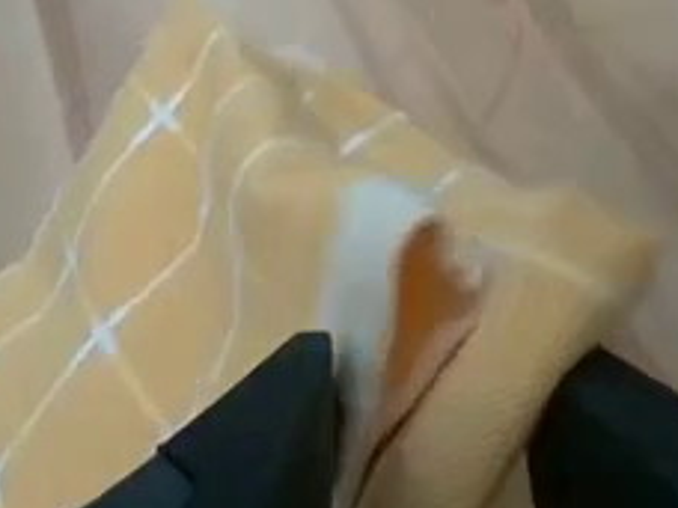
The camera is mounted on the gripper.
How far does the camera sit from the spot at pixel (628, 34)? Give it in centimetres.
18.9 cm.
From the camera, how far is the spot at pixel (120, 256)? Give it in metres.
0.200 m.
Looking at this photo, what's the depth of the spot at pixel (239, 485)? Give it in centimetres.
6.8 cm.
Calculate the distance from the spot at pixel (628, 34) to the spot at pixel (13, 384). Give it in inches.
5.6 in.
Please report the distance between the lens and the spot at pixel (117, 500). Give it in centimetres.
6.7 cm.
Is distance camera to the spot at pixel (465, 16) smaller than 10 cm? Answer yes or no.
No.
